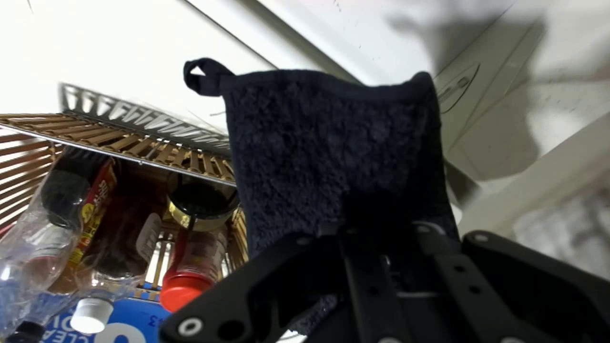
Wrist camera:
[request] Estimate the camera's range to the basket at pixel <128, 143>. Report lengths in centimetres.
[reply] About 38.8 centimetres
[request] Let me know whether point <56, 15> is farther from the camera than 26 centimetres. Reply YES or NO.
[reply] YES
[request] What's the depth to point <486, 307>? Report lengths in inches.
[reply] About 3.2 inches
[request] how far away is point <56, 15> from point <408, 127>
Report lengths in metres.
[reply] About 0.377 metres
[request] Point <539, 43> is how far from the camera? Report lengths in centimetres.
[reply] About 38.4 centimetres
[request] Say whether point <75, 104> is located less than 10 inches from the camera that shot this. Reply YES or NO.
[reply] NO
